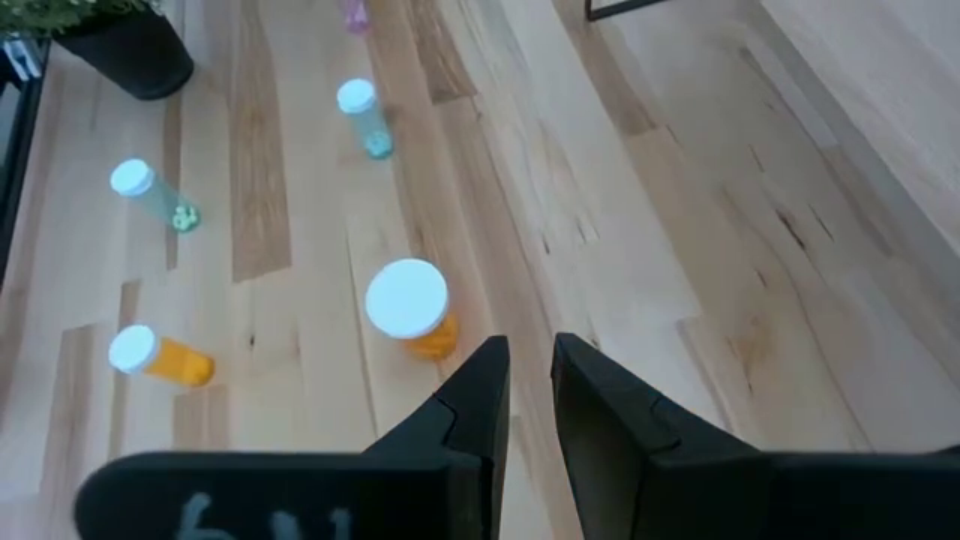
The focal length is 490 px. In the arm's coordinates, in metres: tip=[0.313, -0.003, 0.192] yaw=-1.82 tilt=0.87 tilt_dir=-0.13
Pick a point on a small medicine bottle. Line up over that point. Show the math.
Small medicine bottle: pixel (408, 294)
Where the gripper would land: (552, 470)
Gap right in the image ≈ -0.071 m
Gap up in the image ≈ 0.081 m
Image right, in the arm's axes = (cos(yaw), sin(yaw)) = (cos(-1.82), sin(-1.82)) = (-0.247, -0.969)
Image up, in the arm's axes = (-sin(yaw), cos(yaw)) = (0.969, -0.247)
Move = gap right × image right + gap up × image up = -0.071 × (-0.247, -0.969) + 0.081 × (0.969, -0.247) = (0.096, 0.049) m
Goal = tip + move = (0.313, -0.003) + (0.096, 0.049) = (0.409, 0.046) m
Length of the move = √(0.096² + 0.049²) = 0.108 m
Lined up before moving (within 0.02 m)? 0.108 ≥ 0.02, so no
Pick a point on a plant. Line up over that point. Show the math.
Plant: pixel (38, 23)
Where the gripper would land: (552, 470)
Gap right in the image ≈ -0.323 m
Gap up in the image ≈ 0.267 m
Image right, in the arm's axes = (cos(yaw), sin(yaw)) = (cos(-1.82), sin(-1.82)) = (-0.247, -0.969)
Image up, in the arm's axes = (-sin(yaw), cos(yaw)) = (0.969, -0.247)
Move = gap right × image right + gap up × image up = -0.323 × (-0.247, -0.969) + 0.267 × (0.969, -0.247) = (0.339, 0.247) m
Goal = tip + move = (0.313, -0.003) + (0.339, 0.247) = (0.652, 0.244) m
Length of the move = √(0.339² + 0.247²) = 0.419 m
Lined up before moving (within 0.02 m)? 0.419 ≥ 0.02, so no
